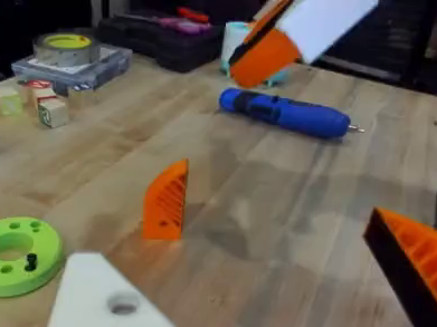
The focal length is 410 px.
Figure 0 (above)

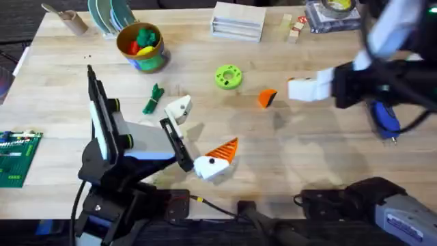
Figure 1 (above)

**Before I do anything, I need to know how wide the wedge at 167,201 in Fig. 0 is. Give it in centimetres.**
4.2

